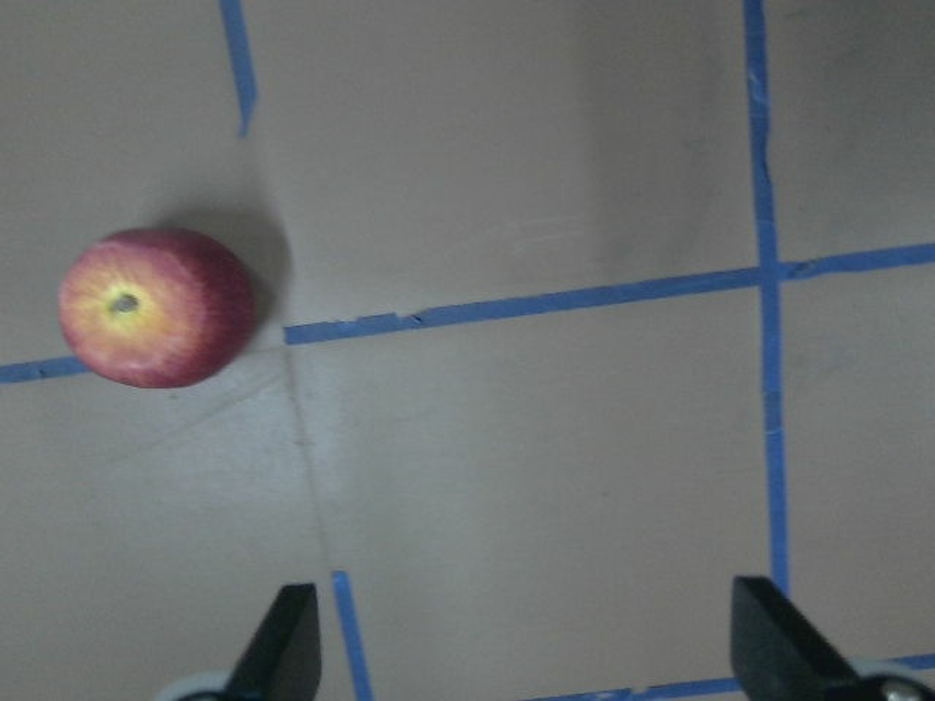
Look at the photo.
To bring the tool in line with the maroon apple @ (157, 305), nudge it left.
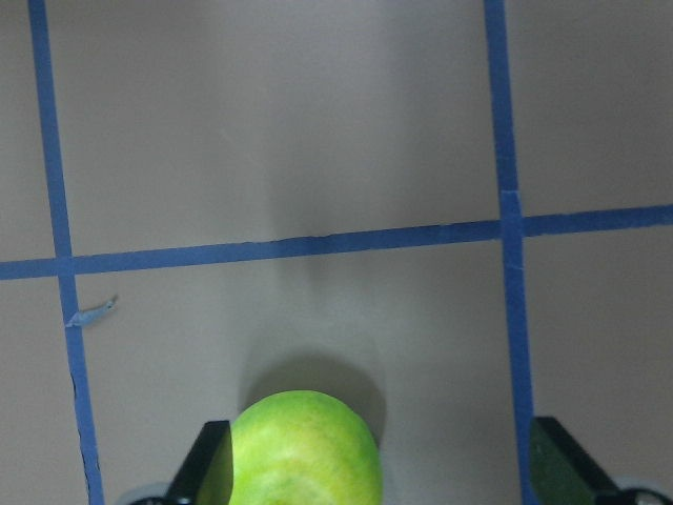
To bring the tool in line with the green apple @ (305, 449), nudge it left.
